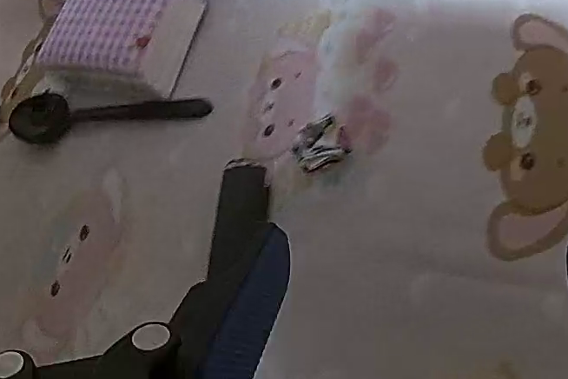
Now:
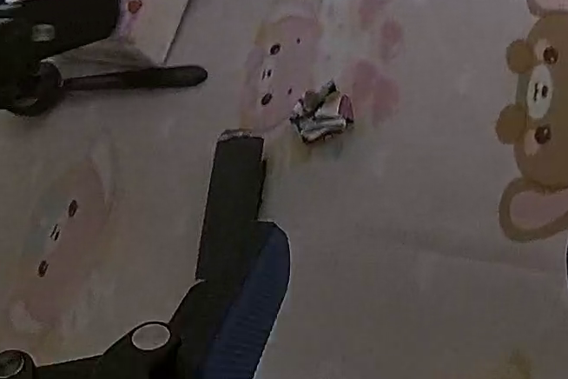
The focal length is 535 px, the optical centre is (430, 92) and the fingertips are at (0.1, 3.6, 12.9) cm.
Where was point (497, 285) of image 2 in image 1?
[485, 300]
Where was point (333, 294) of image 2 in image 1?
[332, 310]
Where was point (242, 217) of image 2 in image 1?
[246, 237]
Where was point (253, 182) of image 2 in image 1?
[257, 208]
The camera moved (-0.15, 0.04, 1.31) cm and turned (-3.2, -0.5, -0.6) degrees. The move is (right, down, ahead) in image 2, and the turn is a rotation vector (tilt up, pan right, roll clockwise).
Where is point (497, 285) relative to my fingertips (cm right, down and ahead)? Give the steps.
Match in image 1: (485, 300)
Lens distortion: too large to triangulate
Depth by eye ~ 14.4 cm
Right of the camera ~ 1.9 cm
Down from the camera ~ 5.5 cm
From the fingertips = (right, down, depth) - fingertips = (1.9, 5.5, 14.4) - (0.1, 3.6, 12.9) = (1.8, 1.9, 1.5) cm
Between the fingers? no
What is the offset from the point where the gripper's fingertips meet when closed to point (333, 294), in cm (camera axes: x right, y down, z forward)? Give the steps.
Match in image 1: (332, 310)
Lens distortion: too large to triangulate
Depth by eye ~ 14.8 cm
Right of the camera ~ -2.9 cm
Down from the camera ~ 5.9 cm
From the fingertips = (right, down, depth) - fingertips = (-2.9, 5.9, 14.8) - (0.1, 3.6, 12.9) = (-3.0, 2.3, 1.9) cm
Between the fingers? no
